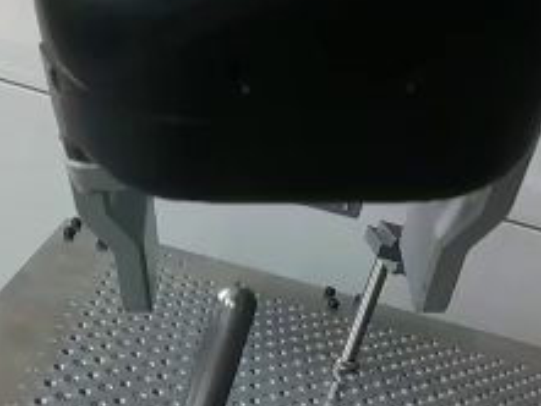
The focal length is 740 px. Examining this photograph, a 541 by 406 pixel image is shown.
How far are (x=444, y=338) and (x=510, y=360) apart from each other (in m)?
0.060

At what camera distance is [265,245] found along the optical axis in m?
1.151

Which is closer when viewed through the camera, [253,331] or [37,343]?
[37,343]

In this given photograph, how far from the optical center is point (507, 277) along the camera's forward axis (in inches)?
47.44

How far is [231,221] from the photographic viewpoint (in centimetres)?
114.0

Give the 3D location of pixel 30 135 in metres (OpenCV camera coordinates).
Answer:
(-0.358, -0.101, 1.103)

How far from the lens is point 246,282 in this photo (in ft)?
2.137

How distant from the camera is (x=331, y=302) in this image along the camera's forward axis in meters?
0.664

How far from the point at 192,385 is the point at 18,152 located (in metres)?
0.988

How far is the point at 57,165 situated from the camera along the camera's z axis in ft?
3.660

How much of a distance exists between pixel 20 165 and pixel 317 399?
0.774 metres

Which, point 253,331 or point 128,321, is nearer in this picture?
point 128,321

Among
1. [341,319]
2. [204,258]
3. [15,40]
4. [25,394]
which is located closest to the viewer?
[25,394]

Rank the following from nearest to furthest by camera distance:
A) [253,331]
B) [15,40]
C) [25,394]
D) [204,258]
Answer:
[25,394], [253,331], [204,258], [15,40]

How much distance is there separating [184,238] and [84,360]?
0.705m

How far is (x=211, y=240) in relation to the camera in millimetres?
1148

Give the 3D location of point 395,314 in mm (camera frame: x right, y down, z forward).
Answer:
(115, 103, 685)

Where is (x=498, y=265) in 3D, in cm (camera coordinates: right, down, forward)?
(36.0, 10.0, 119.8)

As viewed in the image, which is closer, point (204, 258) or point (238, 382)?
point (238, 382)

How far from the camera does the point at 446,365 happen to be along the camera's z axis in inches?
23.83

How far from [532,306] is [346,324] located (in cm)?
69.3

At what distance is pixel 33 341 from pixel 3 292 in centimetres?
6.7

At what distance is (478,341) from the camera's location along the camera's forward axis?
68.2 centimetres
